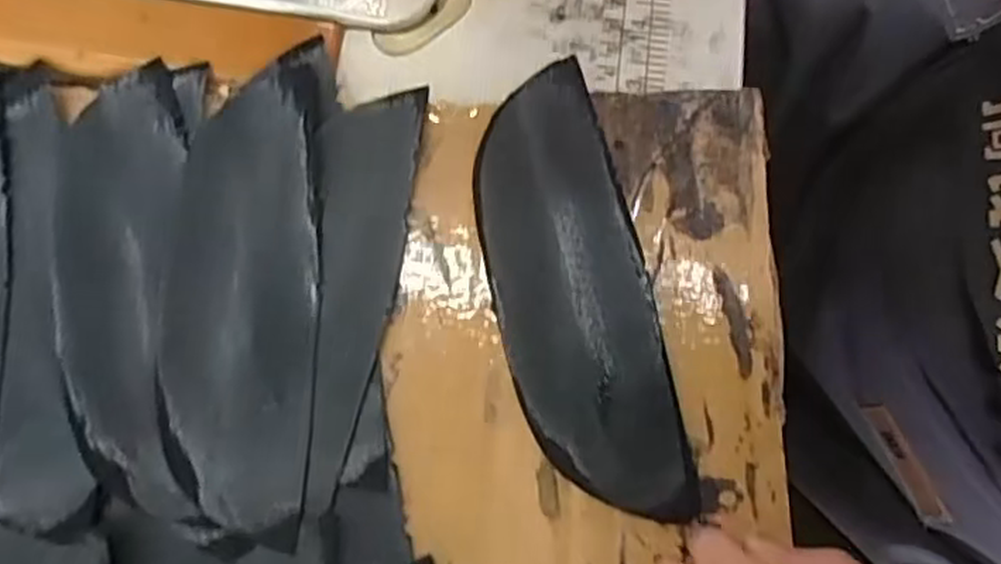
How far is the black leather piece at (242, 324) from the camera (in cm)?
25.9
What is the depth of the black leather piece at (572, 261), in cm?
26.1
